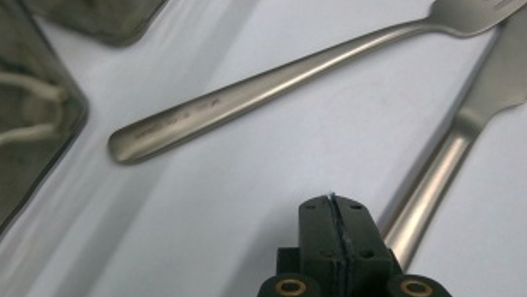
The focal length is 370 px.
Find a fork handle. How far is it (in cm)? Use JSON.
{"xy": [186, 121], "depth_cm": 12.4}
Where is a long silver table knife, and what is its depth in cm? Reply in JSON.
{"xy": [505, 78], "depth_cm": 13.9}
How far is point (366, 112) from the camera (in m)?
0.132
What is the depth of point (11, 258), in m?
0.106
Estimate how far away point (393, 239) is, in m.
0.113
